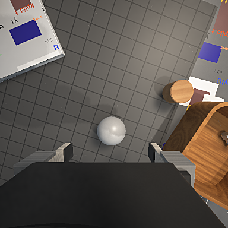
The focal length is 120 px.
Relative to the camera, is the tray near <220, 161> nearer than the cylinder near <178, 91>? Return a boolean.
False
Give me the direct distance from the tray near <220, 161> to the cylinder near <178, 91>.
15.6 cm
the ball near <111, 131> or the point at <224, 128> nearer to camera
The ball near <111, 131>
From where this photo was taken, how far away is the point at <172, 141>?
18.4 cm
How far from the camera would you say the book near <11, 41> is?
18.0 cm
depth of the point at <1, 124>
20.7 cm
